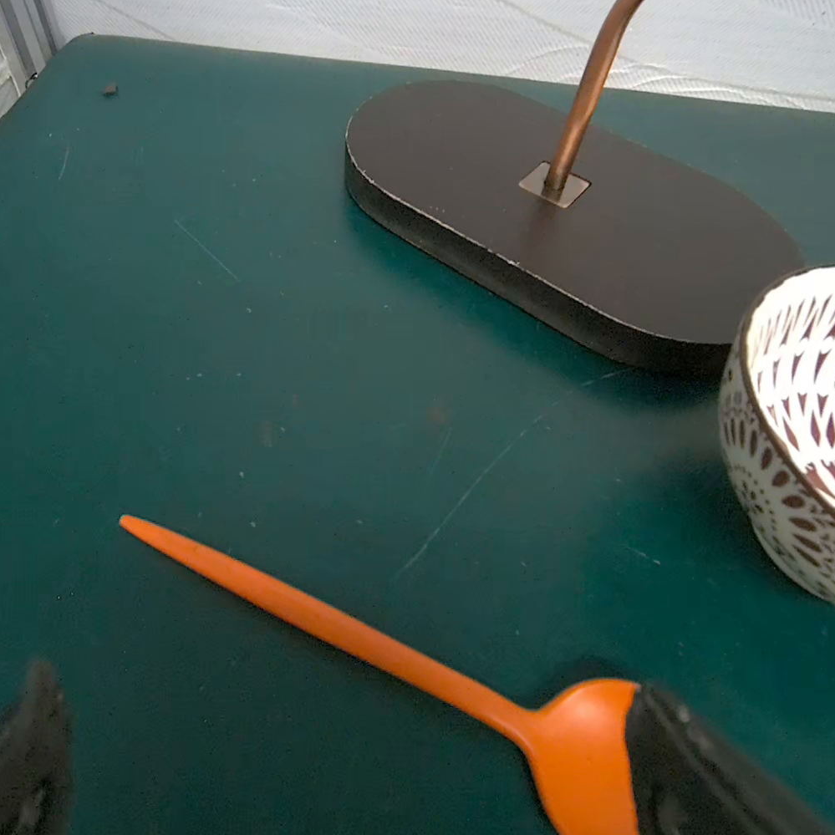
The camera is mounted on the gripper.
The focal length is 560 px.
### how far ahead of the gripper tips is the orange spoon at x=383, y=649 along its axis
4.6 cm

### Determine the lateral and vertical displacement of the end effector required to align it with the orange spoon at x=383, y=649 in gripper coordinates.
0.9 cm right, then 4.0 cm down

